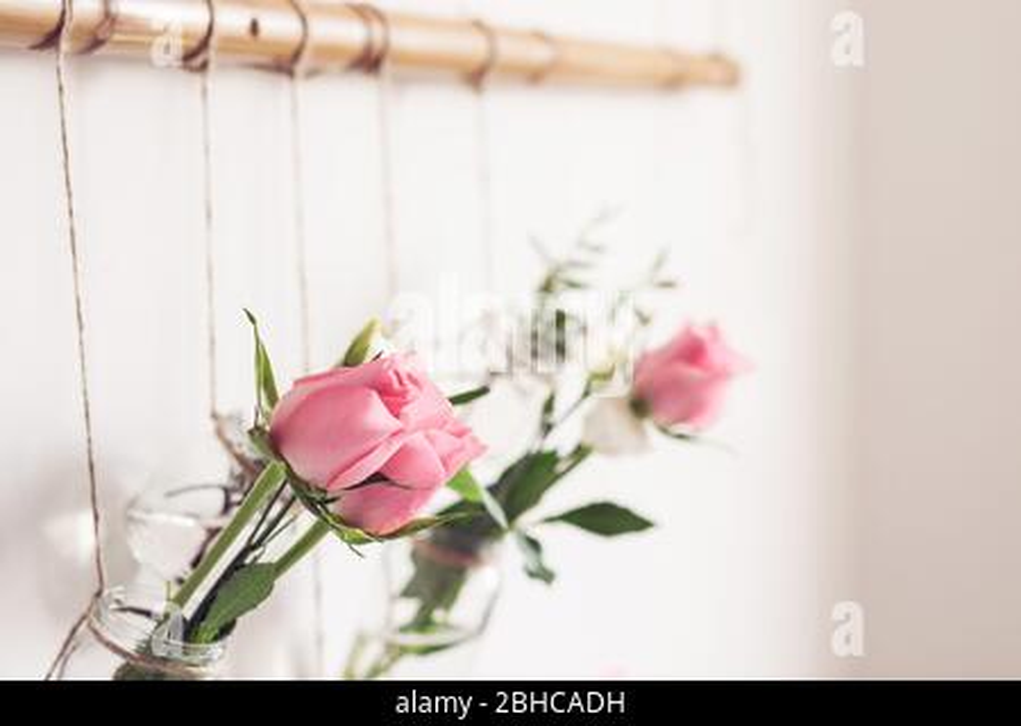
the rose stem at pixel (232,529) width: 0.5 cm
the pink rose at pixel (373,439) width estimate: 5.3 cm
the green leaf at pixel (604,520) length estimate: 4.1 cm
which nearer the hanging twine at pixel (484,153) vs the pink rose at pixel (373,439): The pink rose
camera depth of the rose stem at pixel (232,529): 75.6 cm
